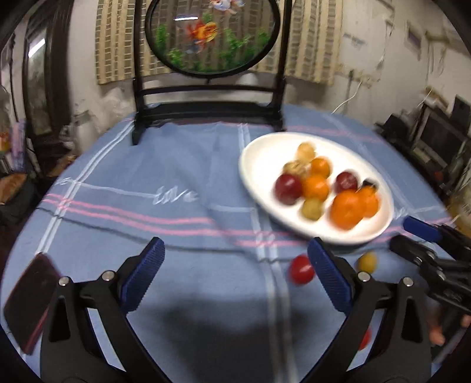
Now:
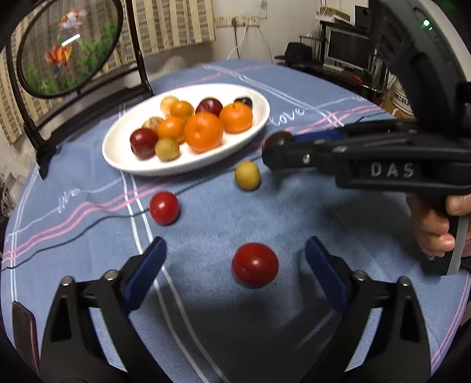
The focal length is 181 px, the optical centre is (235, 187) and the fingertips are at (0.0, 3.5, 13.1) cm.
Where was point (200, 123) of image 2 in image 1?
[351, 203]
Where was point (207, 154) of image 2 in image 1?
[345, 236]
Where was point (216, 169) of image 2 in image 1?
[344, 248]
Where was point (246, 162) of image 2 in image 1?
[368, 253]
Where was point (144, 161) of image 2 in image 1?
[283, 207]
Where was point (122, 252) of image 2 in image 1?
[248, 297]
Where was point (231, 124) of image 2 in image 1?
[363, 209]
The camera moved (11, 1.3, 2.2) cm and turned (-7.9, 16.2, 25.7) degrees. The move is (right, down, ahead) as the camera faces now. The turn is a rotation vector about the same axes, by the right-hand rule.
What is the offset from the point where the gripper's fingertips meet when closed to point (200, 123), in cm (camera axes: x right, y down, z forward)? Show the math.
In image 1: (351, 203)
Lens distortion: too large to triangulate
Depth by eye: about 18.4 cm
Right of the camera: about -3.8 cm
Down from the camera: about -6.9 cm
Offset = (right, down, depth) - fingertips = (-3.8, -6.9, 18.4) - (0.0, 3.5, 13.1) = (-3.8, -10.4, 5.3) cm
If I closed now, would that point be between the fingertips? no
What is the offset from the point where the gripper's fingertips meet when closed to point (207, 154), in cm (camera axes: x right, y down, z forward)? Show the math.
In image 1: (345, 236)
Lens distortion: too large to triangulate
Depth by eye: about 16.2 cm
Right of the camera = (x - centre x) * depth / focal length = (207 - 235) * 16.2 / 181 = -2.5 cm
Down from the camera = (y - centre y) * depth / focal length = (154 - 187) * 16.2 / 181 = -3.0 cm
Offset = (right, down, depth) - fingertips = (-2.5, -3.0, 16.2) - (0.0, 3.5, 13.1) = (-2.5, -6.5, 3.1) cm
If I closed now, would that point be between the fingertips? no
